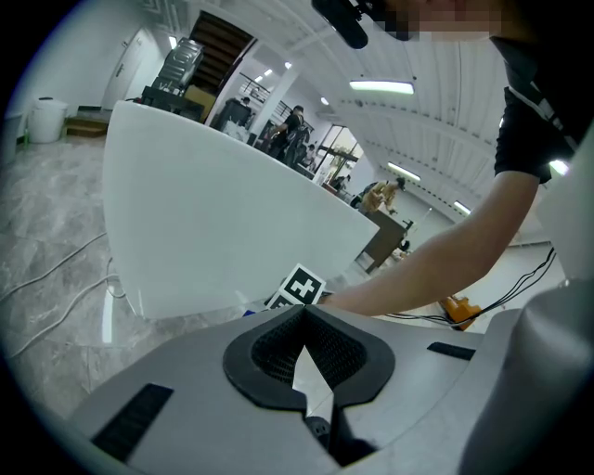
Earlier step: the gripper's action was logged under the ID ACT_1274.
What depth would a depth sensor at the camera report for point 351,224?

68.0 cm.

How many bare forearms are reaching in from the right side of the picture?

There is one bare forearm reaching in from the right.

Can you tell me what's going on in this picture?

A fisheye view from a gripper shows a person's arm reaching in beside a black-and-white patterned marker, with a large white panel, a grey marble-look floor and several people in a bright indoor workspace behind.

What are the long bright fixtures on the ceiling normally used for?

They are normally used to light up the room.

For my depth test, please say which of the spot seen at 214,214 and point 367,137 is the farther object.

Point 367,137.

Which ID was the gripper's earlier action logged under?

It was logged under ACT_1274.

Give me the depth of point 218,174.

21.5 cm.

